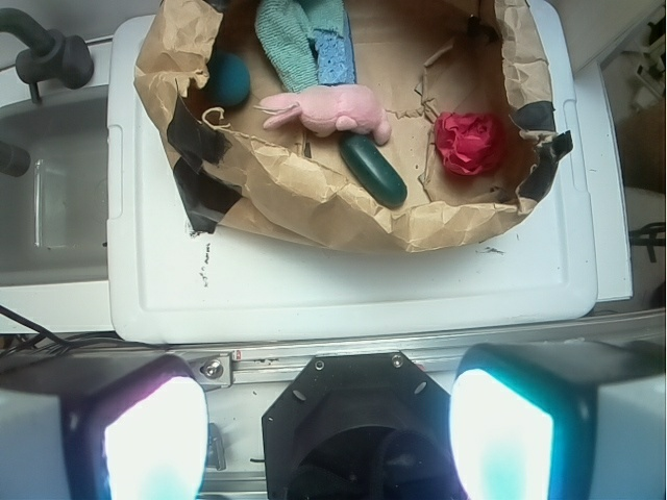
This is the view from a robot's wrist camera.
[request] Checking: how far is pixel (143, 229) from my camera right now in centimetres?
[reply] Looks like 29.2 cm.
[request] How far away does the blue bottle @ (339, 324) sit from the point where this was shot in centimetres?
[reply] I can't answer that: there isn't a blue bottle in the photo.
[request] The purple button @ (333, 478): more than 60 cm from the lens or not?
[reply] This image doesn't seem to have a purple button in it.
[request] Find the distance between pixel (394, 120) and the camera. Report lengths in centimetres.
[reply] I'd say 29.3 cm.
